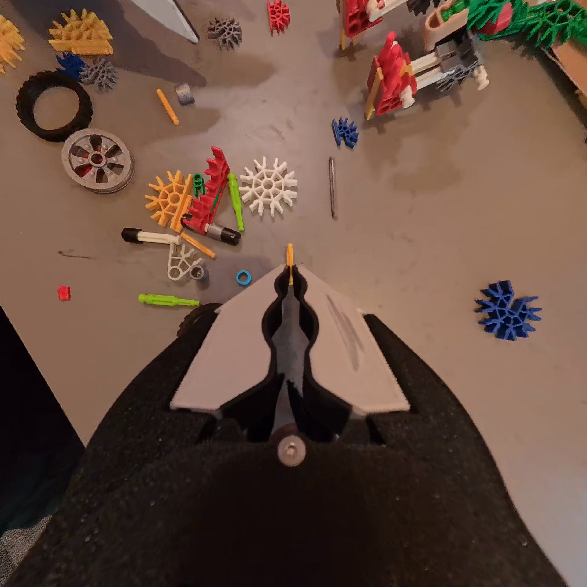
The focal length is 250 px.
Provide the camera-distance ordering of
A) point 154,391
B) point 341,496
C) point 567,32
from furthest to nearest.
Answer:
1. point 567,32
2. point 154,391
3. point 341,496

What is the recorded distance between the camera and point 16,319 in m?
0.157

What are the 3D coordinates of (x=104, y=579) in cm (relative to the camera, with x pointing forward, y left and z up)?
(3.6, 2.8, -4.2)

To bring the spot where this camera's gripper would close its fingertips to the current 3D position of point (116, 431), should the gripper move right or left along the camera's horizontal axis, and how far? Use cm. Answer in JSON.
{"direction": "left", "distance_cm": 4.2}

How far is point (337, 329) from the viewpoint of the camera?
0.089 meters

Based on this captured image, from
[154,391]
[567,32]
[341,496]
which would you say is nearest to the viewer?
[341,496]

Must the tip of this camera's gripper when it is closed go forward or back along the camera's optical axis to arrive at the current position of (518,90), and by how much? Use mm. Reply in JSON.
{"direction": "forward", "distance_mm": 19}

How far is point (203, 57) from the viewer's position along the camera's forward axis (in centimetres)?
17.0

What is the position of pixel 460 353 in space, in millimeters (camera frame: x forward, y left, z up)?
(160, -108, -39)

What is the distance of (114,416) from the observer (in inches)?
2.43

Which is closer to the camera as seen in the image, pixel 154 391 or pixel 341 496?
pixel 341 496

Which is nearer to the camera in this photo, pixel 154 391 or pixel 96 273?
pixel 154 391

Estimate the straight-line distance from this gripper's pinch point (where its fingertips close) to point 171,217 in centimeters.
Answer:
8.9

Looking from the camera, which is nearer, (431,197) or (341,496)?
(341,496)

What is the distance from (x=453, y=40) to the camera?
0.140 metres

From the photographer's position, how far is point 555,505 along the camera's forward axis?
0.503ft

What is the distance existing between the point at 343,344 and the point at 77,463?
33.7cm

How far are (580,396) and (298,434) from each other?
0.182m

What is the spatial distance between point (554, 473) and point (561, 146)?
0.706 ft

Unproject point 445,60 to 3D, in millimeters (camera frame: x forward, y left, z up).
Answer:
(141, -87, 133)

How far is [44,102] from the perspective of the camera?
16.6 cm

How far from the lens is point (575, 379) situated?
0.159 metres

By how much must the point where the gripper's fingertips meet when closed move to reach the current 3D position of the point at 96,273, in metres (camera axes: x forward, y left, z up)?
(0.008, 0.129, -0.002)

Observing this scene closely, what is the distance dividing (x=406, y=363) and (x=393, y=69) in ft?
0.473

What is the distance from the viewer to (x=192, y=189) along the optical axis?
0.541 ft

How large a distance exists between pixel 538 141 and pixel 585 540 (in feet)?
0.844

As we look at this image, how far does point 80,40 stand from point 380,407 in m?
0.275
